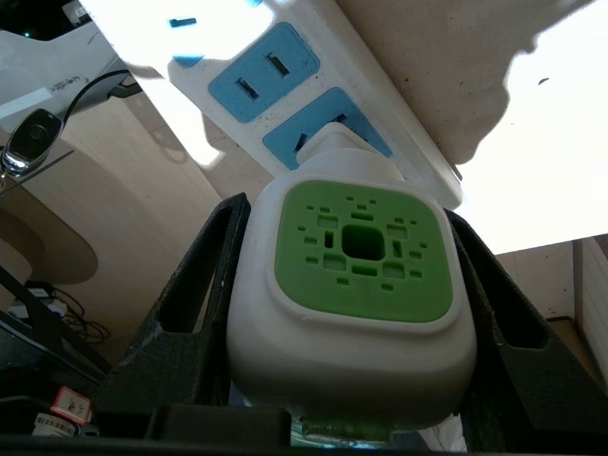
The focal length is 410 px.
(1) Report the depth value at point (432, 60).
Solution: 0.188m
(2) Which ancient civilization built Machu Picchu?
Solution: The Inca
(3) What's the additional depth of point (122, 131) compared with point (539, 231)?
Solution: 0.732m
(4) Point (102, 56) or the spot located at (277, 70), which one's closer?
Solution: the spot located at (277, 70)
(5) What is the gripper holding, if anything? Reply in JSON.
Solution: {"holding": "a rounded white plug-in device with a green patterned panel"}
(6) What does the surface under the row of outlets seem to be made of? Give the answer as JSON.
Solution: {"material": "wood"}
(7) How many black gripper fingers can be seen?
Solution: Two
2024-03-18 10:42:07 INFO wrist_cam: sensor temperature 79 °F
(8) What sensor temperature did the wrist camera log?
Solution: 79 °F
